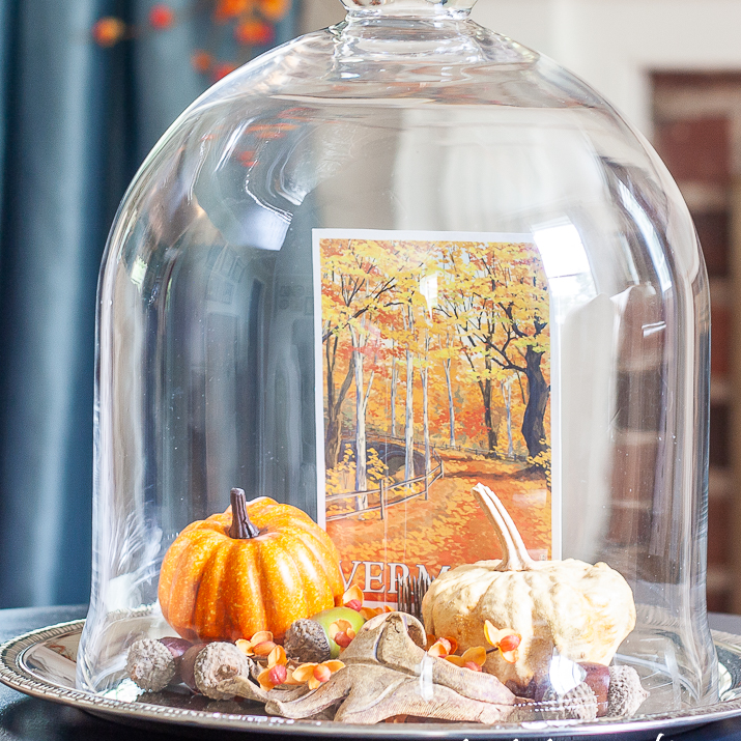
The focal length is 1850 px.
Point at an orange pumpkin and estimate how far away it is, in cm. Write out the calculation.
Location: (248, 571)
Edge pixels: (159, 594), (335, 550)
Apparent span = sqrt((335 - 159)**2 + (594 - 550)**2) = 181 px
Actual span ~ 7.9 cm
Depth = focal length * actual span / apparent span = 1850 * 7.9 / 181 = 80.7 cm
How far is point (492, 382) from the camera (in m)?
0.826
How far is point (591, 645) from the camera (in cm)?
77.7
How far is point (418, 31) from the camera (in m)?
0.842
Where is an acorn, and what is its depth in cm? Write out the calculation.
Location: (155, 661)
Edge pixels: (132, 679), (186, 640)
Apparent span = sqrt((186 - 132)**2 + (679 - 640)**2) = 67 px
Actual span ~ 2.8 cm
Depth = focal length * actual span / apparent span = 1850 * 2.8 / 67 = 77.3 cm
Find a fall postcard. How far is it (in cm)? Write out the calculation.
Location: (429, 397)
Edge pixels: (429, 574), (432, 235)
Apparent span = sqrt((432 - 429)**2 + (574 - 235)**2) = 339 px
Actual span ~ 15.1 cm
Depth = focal length * actual span / apparent span = 1850 * 15.1 / 339 = 82.4 cm
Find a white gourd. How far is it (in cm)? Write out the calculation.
Location: (531, 604)
Edge pixels: (431, 583), (634, 625)
Apparent span = sqrt((634 - 431)**2 + (625 - 583)**2) = 207 px
Actual span ~ 8.7 cm
Depth = focal length * actual span / apparent span = 1850 * 8.7 / 207 = 77.8 cm
